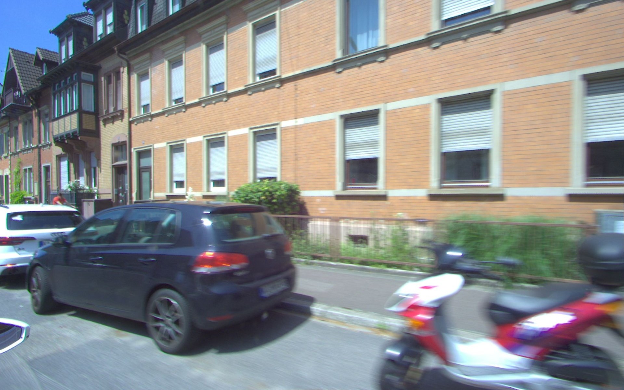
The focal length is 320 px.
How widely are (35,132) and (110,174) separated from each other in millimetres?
11347

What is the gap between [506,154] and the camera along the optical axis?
6161 millimetres

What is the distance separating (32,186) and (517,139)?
95.1 ft

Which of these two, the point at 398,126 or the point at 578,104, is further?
the point at 398,126

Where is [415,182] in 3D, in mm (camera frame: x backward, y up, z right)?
(-7184, 404, 2327)

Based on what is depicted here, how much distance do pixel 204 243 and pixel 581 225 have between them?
19.1 feet

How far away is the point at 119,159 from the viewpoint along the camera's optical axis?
619 inches

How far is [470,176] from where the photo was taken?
11.1 metres

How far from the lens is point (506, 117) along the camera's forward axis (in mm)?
6182

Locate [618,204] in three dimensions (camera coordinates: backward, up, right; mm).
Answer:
(-5290, -60, 5074)

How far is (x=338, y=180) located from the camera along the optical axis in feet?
27.4

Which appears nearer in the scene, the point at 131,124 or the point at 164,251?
the point at 164,251

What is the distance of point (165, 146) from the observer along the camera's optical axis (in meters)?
13.0

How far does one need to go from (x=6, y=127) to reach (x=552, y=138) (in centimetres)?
3637

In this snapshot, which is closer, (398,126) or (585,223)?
(585,223)

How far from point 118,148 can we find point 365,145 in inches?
526

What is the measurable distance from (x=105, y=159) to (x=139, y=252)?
15.4 meters

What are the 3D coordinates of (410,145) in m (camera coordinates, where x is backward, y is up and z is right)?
(-7.23, 1.20, 2.24)

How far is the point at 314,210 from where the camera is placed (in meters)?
8.83

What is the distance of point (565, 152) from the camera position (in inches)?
223

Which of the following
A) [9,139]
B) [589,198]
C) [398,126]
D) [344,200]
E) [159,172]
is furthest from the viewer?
[9,139]

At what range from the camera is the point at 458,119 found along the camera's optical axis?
6810 mm

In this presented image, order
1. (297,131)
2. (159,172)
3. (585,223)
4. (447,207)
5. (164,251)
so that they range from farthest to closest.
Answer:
(159,172) → (297,131) → (447,207) → (585,223) → (164,251)
